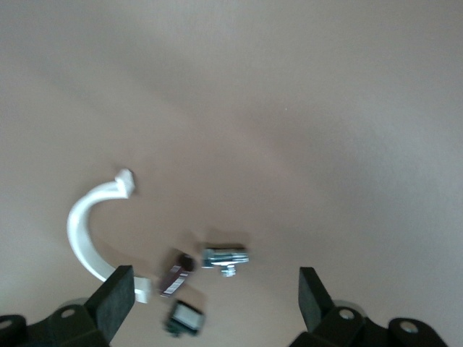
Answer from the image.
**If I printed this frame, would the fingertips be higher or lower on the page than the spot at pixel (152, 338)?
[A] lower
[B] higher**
[B] higher

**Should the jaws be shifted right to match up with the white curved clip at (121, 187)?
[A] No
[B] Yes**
[A] No

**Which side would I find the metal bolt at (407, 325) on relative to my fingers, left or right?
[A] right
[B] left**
[A] right

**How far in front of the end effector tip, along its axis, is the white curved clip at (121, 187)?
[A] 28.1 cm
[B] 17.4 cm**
[B] 17.4 cm

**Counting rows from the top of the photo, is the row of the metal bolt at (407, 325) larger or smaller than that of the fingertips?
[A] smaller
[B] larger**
[B] larger

